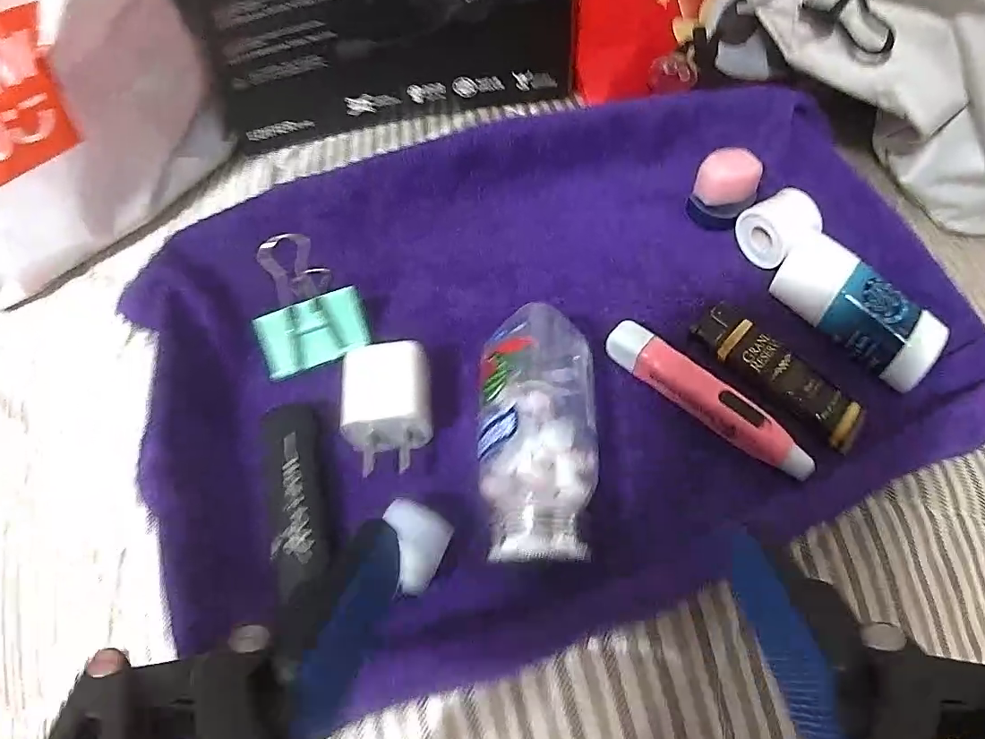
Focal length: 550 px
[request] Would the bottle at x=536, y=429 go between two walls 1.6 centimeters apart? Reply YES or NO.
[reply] NO
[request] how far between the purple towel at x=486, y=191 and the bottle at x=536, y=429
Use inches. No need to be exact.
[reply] Straight line: 5 inches.
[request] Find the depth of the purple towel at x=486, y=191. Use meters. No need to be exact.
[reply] 0.25 meters from the camera.
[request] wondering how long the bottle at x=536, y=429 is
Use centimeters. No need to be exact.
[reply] I make the bottle at x=536, y=429 about 8 centimeters.
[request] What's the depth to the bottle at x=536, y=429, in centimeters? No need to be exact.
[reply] Maybe 17 centimeters.
